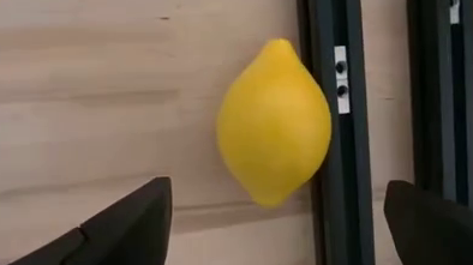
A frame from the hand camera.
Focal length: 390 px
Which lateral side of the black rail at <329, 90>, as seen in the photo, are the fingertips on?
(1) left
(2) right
(1)
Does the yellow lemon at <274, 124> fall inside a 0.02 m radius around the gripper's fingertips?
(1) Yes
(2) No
(2)
